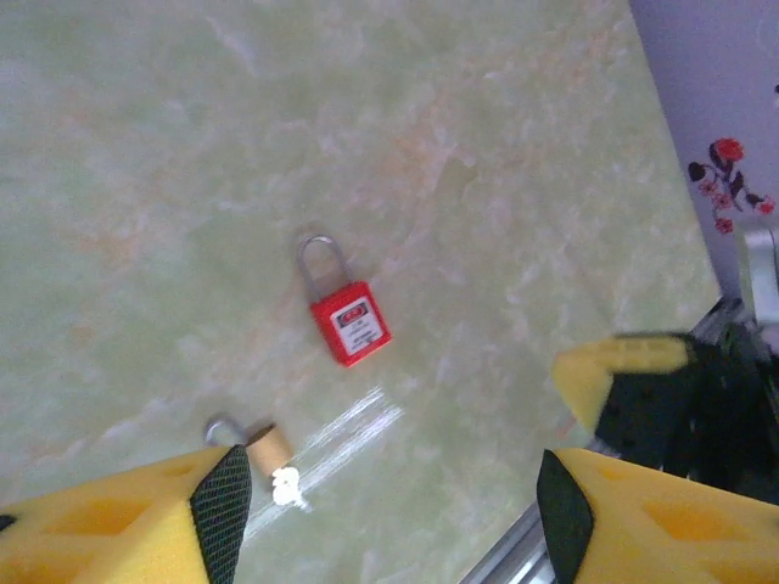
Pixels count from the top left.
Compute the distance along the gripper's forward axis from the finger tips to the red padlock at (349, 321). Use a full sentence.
The forward distance from the fingertips along the tool axis to the red padlock at (349, 321) is 19.4 centimeters.
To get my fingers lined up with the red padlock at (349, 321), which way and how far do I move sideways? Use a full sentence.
The lateral offset of the red padlock at (349, 321) from the gripper fingertips is 3.1 centimeters left.
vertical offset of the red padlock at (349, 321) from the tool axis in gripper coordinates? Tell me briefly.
You'd move 9.7 centimeters down.
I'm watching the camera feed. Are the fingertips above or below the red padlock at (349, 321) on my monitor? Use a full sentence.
The fingertips appear below the red padlock at (349, 321) in the shot.
